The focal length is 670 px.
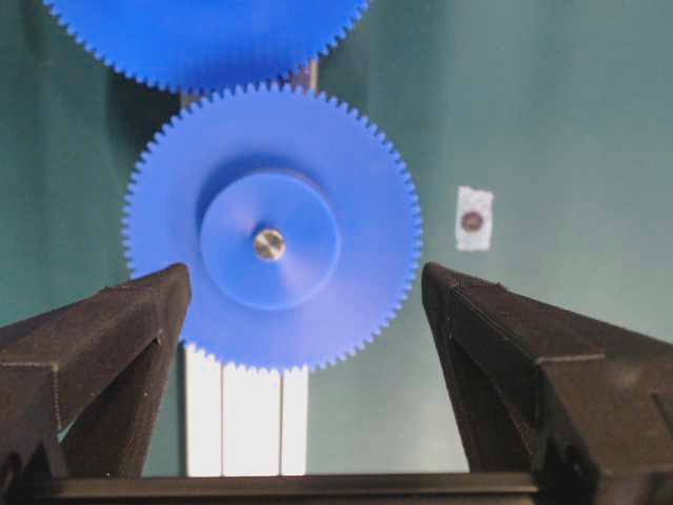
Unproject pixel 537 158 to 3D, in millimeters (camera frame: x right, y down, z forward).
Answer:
(107, -45, 335)

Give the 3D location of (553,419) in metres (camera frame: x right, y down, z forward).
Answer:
(0.031, 0.023, 0.090)

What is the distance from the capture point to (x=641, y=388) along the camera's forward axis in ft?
0.295

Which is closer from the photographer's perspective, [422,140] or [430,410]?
[422,140]

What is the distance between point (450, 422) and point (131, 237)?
0.662ft

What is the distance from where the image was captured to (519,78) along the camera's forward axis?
0.326 m

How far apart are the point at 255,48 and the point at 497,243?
0.158m

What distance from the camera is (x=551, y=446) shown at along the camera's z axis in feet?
0.299

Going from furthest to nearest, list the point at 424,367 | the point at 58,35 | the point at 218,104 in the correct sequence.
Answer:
1. the point at 424,367
2. the point at 58,35
3. the point at 218,104

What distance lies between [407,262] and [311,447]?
0.147 metres

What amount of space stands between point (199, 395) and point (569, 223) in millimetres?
213

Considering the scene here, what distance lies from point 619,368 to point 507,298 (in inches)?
1.41

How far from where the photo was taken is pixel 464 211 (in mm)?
341

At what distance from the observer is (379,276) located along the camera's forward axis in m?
0.277

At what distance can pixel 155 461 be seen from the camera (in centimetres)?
37.3

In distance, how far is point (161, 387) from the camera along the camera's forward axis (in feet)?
0.480

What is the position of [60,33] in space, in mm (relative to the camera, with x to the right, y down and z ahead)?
(-127, -103, 321)

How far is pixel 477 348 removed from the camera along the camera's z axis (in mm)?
121

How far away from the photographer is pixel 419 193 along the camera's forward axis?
339mm

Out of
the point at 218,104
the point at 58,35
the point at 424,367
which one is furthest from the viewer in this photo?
the point at 424,367

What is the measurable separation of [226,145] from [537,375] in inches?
7.61

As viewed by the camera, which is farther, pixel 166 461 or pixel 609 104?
pixel 166 461
